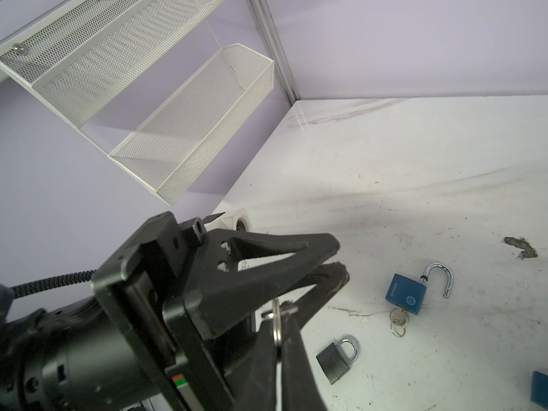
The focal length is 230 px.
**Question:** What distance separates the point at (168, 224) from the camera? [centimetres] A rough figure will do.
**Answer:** 12 centimetres

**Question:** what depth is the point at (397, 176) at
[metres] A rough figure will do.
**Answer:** 0.40 metres

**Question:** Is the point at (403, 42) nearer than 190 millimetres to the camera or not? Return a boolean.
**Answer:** false

